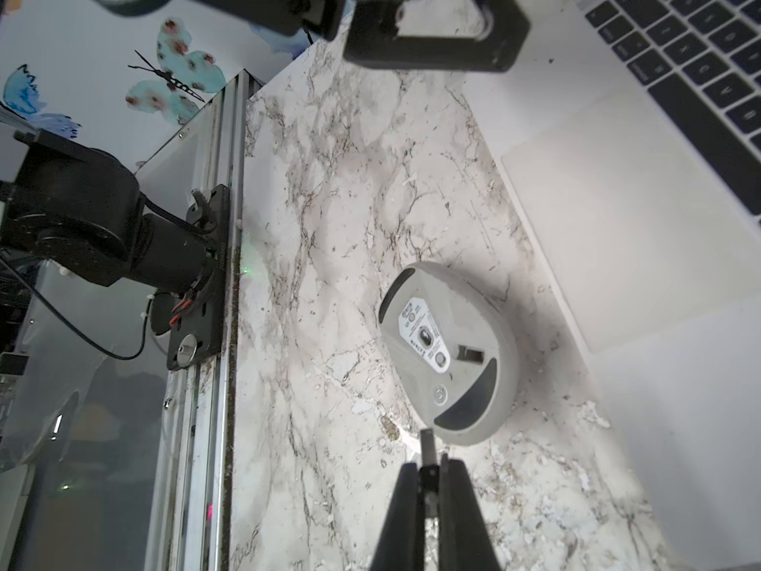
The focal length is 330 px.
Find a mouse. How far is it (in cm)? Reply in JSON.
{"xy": [453, 354], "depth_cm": 15.9}
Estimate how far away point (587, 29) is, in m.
0.23
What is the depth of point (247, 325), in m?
0.32
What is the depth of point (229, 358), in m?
0.31
